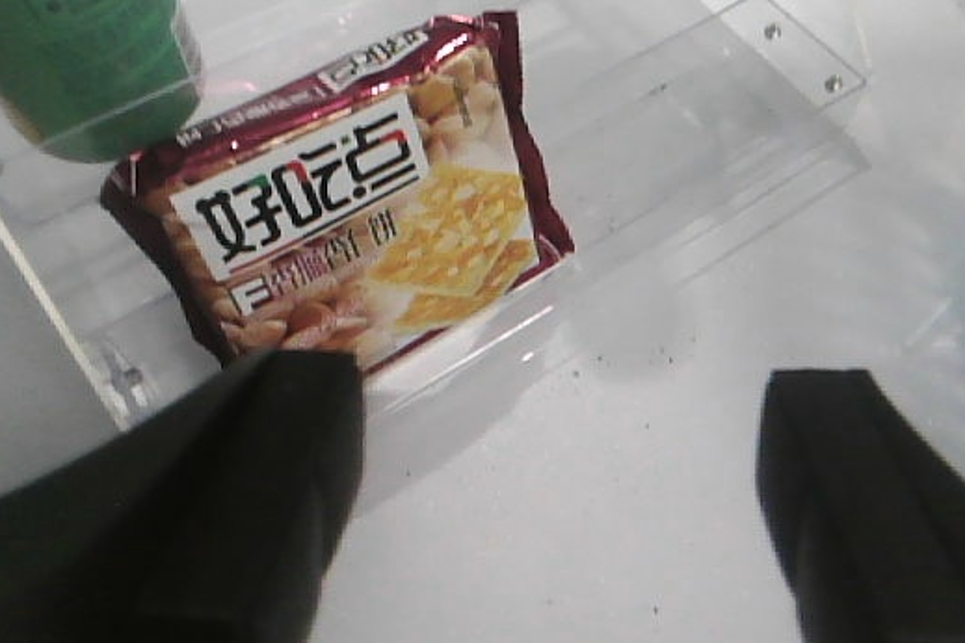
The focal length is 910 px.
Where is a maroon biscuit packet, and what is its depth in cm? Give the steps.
Location: (357, 207)
Edge pixels: (179, 295), (529, 135)
Span in pixels = √((529 − 179)² + (295 − 135)²) = 385 px
True span ≈ 13.3 cm
Depth = focal length × true span ÷ span in pixels = 910 × 13.3 ÷ 385 = 31.4 cm
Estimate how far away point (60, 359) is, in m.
0.378
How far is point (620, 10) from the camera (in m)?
0.512
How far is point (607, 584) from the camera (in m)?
0.333
